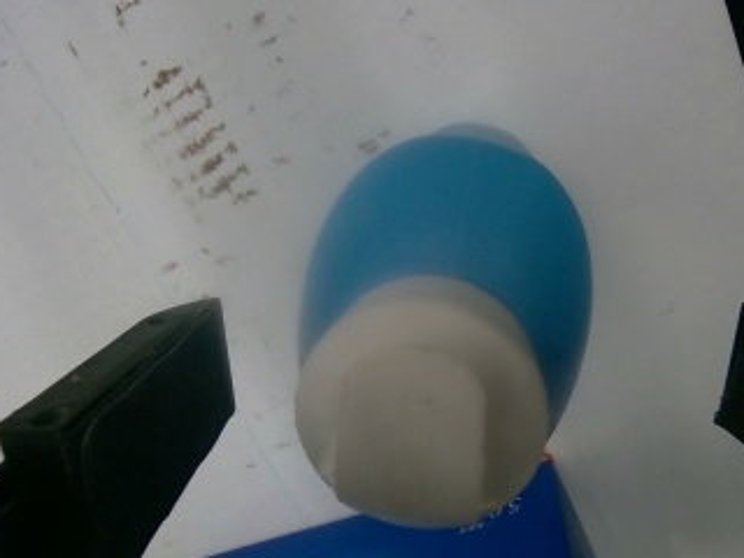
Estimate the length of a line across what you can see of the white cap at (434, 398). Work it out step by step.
True size ≈ 3.2 cm
Endpoints: (338, 496), (515, 318)
Size in the image = √((515 − 338)² + (496 − 318)²) = 251 px
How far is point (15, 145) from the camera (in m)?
0.26
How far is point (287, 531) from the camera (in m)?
0.31
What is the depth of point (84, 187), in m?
0.26
